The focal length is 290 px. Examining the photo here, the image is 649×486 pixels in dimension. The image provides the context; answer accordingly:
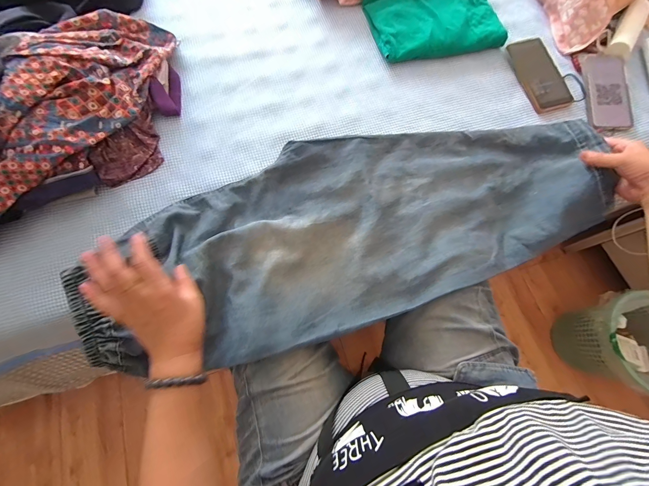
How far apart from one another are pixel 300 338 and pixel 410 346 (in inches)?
7.74

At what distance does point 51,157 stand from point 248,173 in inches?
10.90

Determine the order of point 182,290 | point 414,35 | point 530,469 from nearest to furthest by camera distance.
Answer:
point 530,469
point 182,290
point 414,35

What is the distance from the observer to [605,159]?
17.67 inches

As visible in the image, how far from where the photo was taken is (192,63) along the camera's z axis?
0.57m

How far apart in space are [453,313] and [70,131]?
64.5 centimetres

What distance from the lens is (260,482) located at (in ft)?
1.30

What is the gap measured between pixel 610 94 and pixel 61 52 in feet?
3.19

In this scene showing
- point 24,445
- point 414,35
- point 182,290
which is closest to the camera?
point 182,290

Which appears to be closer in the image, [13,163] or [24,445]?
[13,163]

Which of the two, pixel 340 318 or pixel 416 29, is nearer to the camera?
pixel 340 318

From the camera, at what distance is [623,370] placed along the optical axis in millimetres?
688

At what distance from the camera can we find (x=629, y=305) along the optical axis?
2.242 feet

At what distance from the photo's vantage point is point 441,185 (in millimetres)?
515

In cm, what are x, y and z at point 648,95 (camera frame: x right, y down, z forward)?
(64.8, -29.6, 57.6)

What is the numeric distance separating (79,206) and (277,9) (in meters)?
0.58

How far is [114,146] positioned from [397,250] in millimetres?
501

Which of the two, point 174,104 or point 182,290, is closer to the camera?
point 182,290

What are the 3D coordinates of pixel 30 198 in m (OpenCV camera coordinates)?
(-0.444, -0.067, 0.435)

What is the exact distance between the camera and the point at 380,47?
0.60 meters

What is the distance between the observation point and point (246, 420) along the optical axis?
1.423 feet

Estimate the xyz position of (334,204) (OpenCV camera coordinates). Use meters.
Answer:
(0.016, -0.066, 0.491)

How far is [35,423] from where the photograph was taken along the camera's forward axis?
0.80 metres
